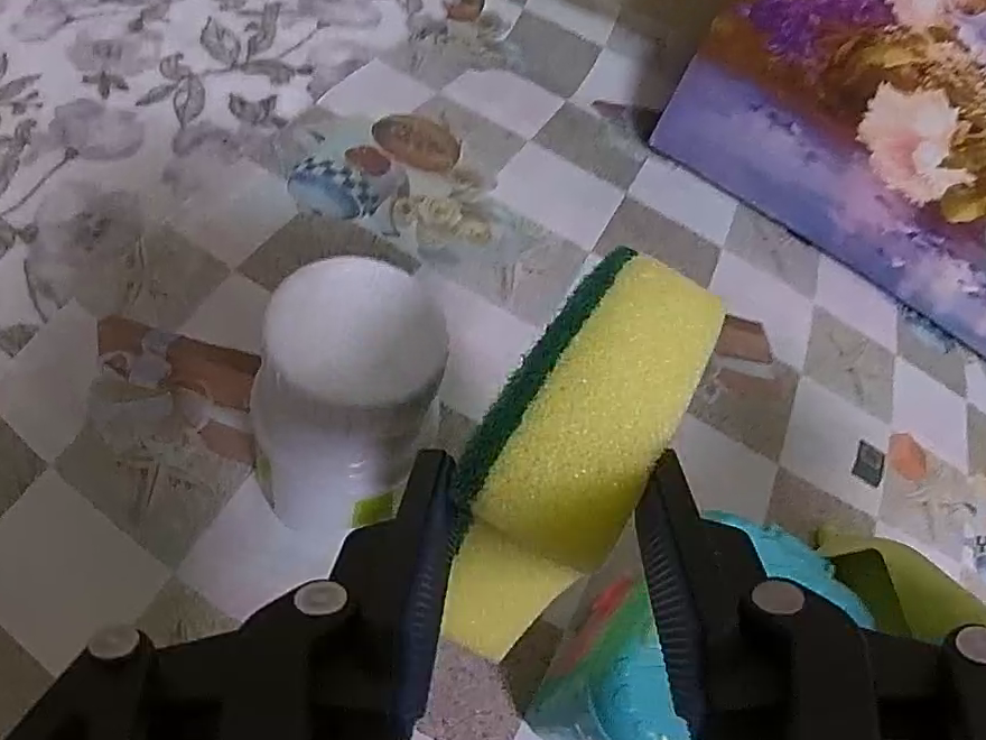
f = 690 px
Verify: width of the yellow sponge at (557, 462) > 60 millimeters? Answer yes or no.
No
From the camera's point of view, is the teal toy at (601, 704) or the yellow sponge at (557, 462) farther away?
The teal toy
